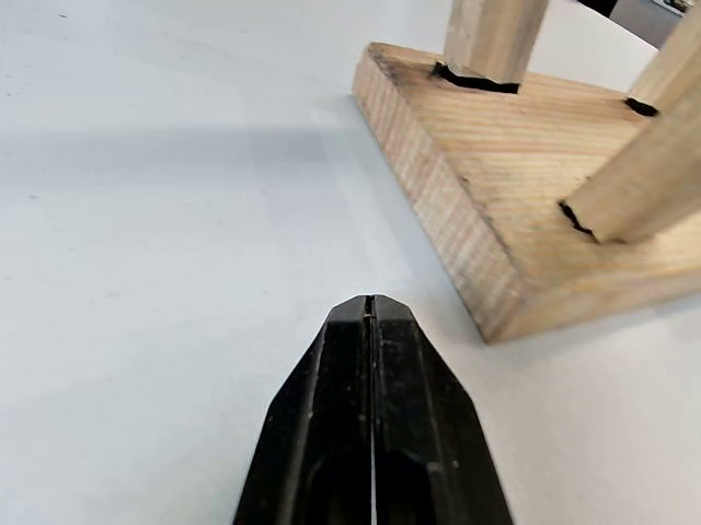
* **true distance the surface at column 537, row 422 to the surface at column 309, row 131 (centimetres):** 13.6
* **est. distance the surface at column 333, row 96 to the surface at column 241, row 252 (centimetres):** 10.7
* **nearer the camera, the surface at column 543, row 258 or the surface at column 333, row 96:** surface at column 543, row 258
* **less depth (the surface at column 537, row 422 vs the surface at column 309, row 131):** surface at column 537, row 422
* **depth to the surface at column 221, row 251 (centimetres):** 10.2
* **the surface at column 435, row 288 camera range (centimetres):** 11.2
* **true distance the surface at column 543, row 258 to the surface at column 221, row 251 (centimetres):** 9.5
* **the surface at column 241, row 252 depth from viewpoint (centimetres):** 10.3
